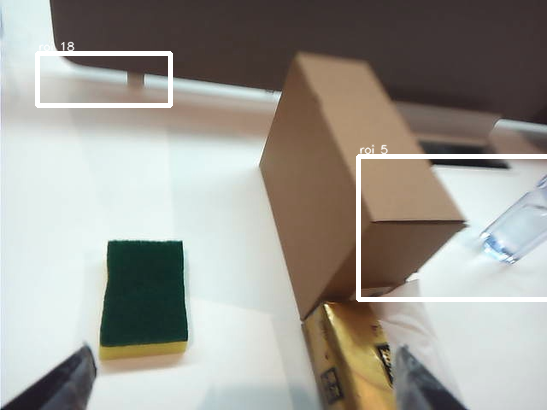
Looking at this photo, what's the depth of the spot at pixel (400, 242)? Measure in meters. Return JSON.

{"value_m": 0.318}

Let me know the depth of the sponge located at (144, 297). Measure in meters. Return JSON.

{"value_m": 0.346}

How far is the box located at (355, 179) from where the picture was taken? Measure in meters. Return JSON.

{"value_m": 0.314}

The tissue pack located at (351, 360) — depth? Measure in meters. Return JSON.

{"value_m": 0.332}

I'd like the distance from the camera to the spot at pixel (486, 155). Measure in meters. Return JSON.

{"value_m": 0.797}

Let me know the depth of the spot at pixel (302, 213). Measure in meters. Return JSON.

{"value_m": 0.407}

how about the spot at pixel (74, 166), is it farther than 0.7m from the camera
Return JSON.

{"value": false}

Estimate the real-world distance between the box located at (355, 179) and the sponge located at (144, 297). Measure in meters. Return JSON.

{"value_m": 0.211}

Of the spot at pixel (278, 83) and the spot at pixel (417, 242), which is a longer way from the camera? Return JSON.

{"value": "spot at pixel (278, 83)"}

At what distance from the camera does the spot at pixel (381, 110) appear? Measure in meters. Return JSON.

{"value_m": 0.405}

